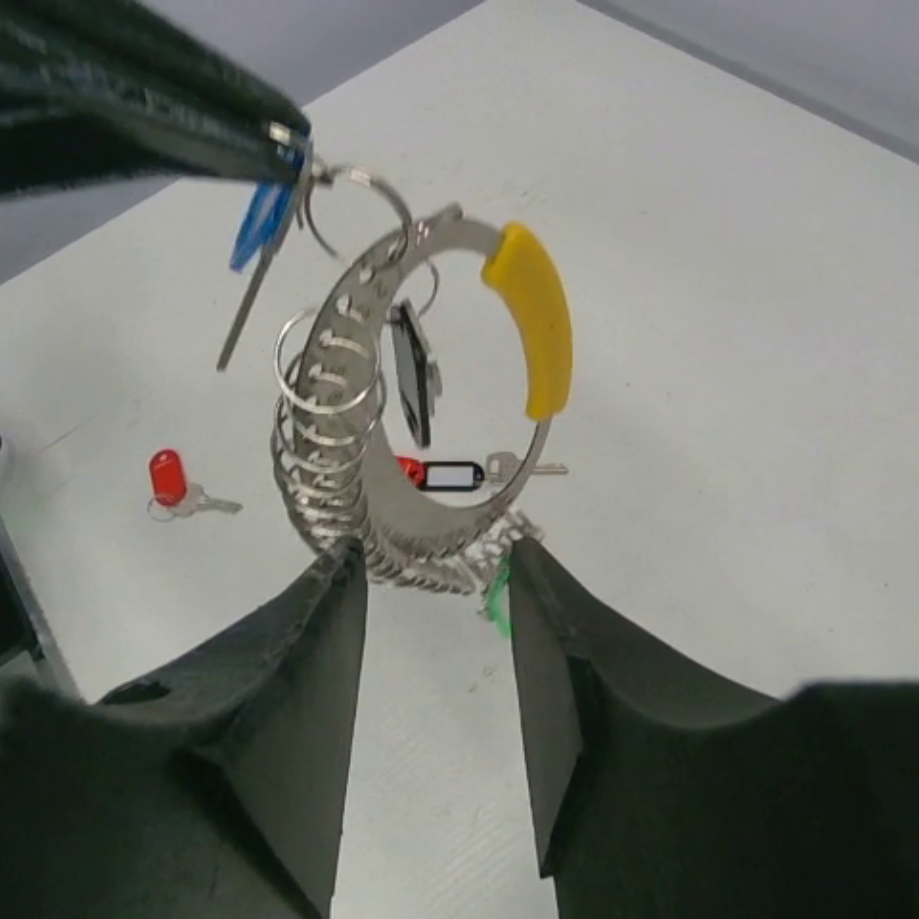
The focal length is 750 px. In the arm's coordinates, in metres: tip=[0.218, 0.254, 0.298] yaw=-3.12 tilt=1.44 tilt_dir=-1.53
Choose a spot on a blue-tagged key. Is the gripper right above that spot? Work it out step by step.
Blue-tagged key: at (274, 201)
Where the gripper would land: (528, 784)
Gap right in the picture: about -0.024 m
Gap up in the picture: about 0.053 m
Picture right, in the arm's axes = (cos(yaw), sin(yaw)) = (cos(-3.12), sin(-3.12)) = (-1.000, -0.022)
Picture up, in the arm's axes = (-sin(yaw), cos(yaw)) = (0.022, -1.000)
Move = gap right * picture right + gap up * picture up = -0.024 * (-1.000, -0.022) + 0.053 * (0.022, -1.000) = (0.025, -0.052) m
Goal = tip + move = (0.218, 0.254) + (0.025, -0.052) = (0.243, 0.202) m
Length of the move = sqrt(0.025^2 + (-0.052)^2) = 0.058 m
Lined up (within 0.02 m)? 0.058 >= 0.02, so no
